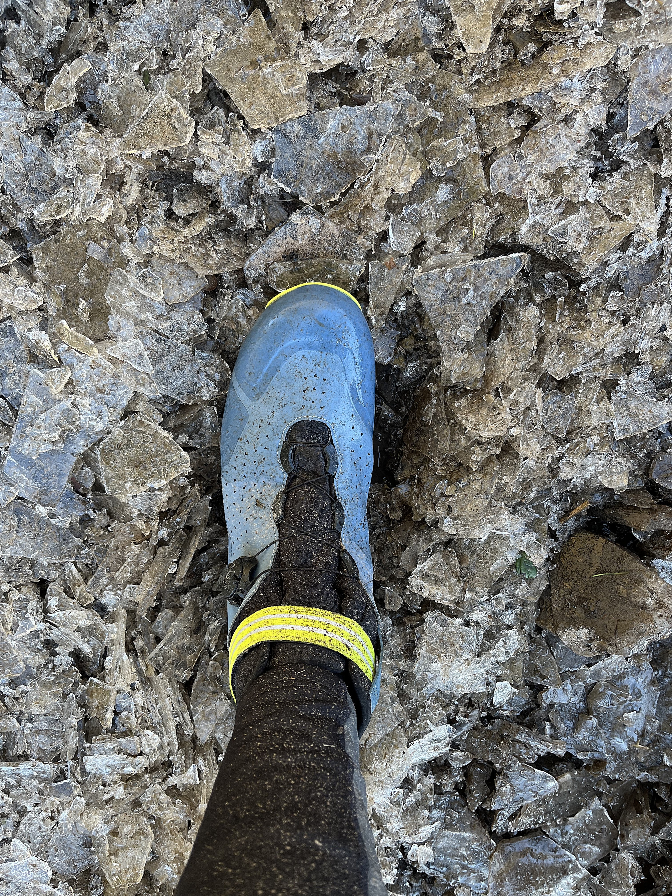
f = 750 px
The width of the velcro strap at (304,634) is 2.2 cm.
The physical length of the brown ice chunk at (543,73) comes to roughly 9.4 cm.
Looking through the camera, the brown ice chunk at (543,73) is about 45.9 cm away.
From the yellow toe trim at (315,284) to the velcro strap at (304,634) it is 23.4 cm.
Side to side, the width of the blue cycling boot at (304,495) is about 9.7 cm.
